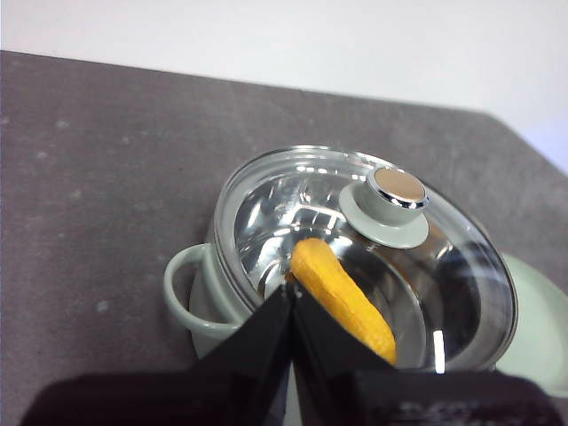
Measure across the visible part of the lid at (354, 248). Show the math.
True size ≈ 23.5 cm
Edge pixels: (219, 196), (516, 312)
Apparent size = sqrt((516 - 219)^2 + (312 - 196)^2) = 319 px
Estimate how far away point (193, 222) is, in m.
0.471
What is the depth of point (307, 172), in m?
0.381
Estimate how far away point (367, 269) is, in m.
0.395
